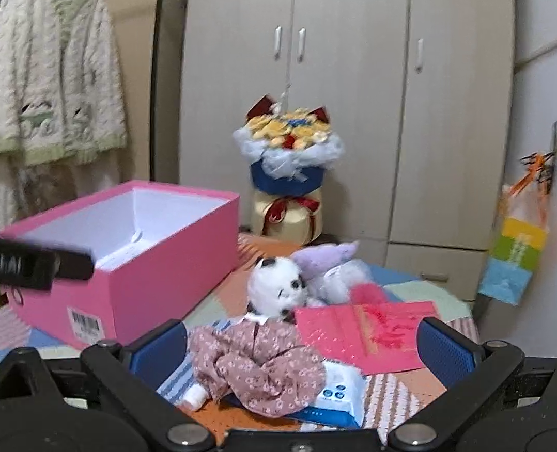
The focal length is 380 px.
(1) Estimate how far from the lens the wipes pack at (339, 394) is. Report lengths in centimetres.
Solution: The camera is 29.7 cm from the wipes pack at (339, 394).
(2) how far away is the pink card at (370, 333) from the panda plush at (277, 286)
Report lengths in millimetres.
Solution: Approximately 115 mm.
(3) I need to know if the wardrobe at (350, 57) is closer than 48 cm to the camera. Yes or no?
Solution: no
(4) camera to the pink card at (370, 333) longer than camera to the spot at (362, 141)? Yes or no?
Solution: no
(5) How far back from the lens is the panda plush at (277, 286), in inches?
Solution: 16.7 in, roughly.
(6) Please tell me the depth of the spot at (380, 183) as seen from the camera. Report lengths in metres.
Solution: Roughly 1.171 m.
